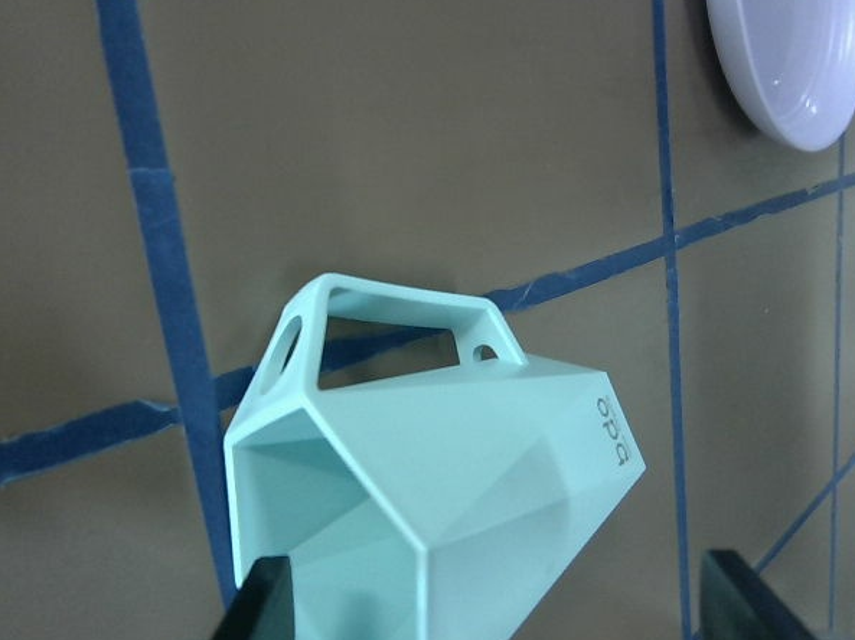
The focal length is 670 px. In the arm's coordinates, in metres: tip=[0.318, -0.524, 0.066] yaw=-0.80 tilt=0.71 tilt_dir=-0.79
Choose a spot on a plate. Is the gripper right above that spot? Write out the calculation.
Plate: pixel (793, 38)
Where the gripper would land: (492, 568)
Error right in the image: about 0.321 m
Error up in the image: about 0.198 m
Image right, in the arm's axes = (cos(yaw), sin(yaw)) = (cos(-0.80), sin(-0.80)) = (0.697, -0.717)
Image up, in the arm's axes = (-sin(yaw), cos(yaw)) = (0.717, 0.697)
Move = error right * image right + error up * image up = 0.321 * (0.697, -0.717) + 0.198 * (0.717, 0.697) = (0.366, -0.092) m
Target = tip + move = (0.318, -0.524) + (0.366, -0.092) = (0.684, -0.616) m
Distance to move = sqrt(0.366^2 + (-0.092)^2) = 0.377 m
Lined up (within 0.02 m)? 0.377 >= 0.02, so no
